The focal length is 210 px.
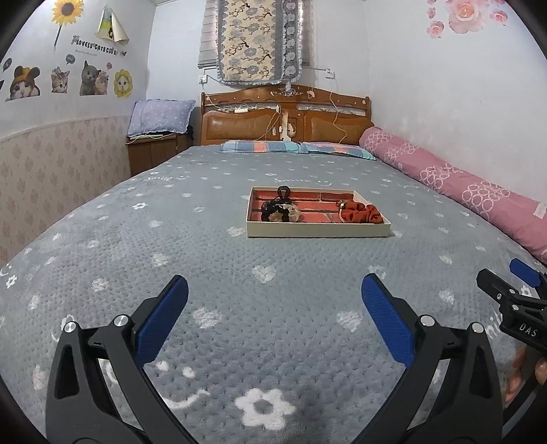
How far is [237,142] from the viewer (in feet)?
5.347

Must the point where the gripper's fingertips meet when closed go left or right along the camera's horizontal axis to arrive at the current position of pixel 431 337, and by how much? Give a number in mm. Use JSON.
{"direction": "right", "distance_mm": 58}

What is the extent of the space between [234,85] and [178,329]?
7.414ft

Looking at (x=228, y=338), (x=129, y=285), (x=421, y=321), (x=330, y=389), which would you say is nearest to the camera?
(x=421, y=321)

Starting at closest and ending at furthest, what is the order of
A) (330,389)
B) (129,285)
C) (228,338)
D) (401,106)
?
(330,389) → (228,338) → (129,285) → (401,106)

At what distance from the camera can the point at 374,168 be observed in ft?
4.135

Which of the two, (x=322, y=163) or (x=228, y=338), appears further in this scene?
(x=322, y=163)

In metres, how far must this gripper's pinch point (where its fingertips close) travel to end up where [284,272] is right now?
0.216

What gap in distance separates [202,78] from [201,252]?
220.6 cm

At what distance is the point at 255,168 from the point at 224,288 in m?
0.855

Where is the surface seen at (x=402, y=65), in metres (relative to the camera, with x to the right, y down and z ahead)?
(1.109, -1.312, 1.203)

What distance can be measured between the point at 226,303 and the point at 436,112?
1623 millimetres

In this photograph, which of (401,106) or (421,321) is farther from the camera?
(401,106)

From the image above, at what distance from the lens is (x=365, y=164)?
53.66 inches

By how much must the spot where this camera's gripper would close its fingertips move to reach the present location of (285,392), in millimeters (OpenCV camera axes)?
(11, 134, 22)

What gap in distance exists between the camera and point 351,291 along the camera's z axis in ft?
0.978

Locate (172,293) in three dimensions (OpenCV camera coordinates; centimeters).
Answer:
(-4.9, 3.7, 9.0)

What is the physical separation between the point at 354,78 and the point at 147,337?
2.543 m

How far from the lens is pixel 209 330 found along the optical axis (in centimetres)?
22.5

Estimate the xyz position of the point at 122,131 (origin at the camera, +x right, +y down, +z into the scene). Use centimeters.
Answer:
(-148.3, -84.6, 154.9)

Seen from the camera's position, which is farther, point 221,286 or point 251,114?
point 251,114

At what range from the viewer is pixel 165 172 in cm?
95.3

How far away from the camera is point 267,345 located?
212 mm

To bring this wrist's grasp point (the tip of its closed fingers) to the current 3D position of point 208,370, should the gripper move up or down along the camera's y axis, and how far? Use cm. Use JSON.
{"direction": "down", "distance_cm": 12.4}

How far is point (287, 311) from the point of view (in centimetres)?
26.3

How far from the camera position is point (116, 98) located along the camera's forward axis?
132.5 centimetres

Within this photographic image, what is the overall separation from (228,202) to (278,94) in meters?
1.778
